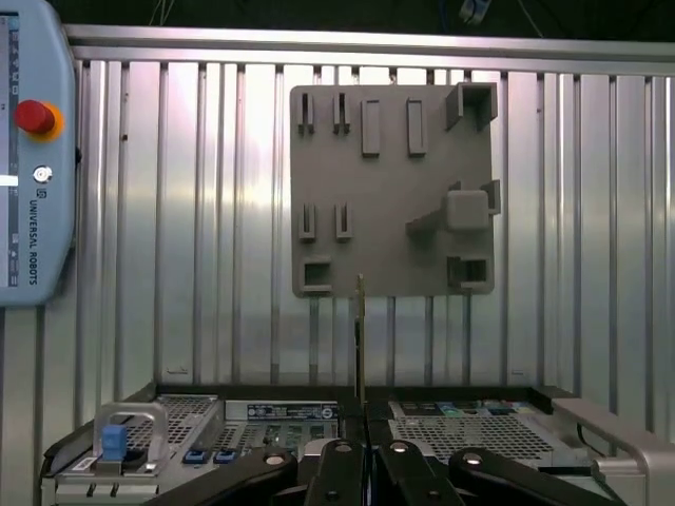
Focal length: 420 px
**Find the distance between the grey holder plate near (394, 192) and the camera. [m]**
The distance between the lens and the grey holder plate near (394, 192) is 0.427 m.

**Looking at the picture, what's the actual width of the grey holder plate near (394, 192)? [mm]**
Measured across, the grey holder plate near (394, 192) comes to 201 mm.

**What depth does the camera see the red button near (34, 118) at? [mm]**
The camera is separated from the red button near (34, 118) by 372 mm.

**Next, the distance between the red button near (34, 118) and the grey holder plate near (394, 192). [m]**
As the crow flies, the red button near (34, 118) to the grey holder plate near (394, 192) is 0.341 m.

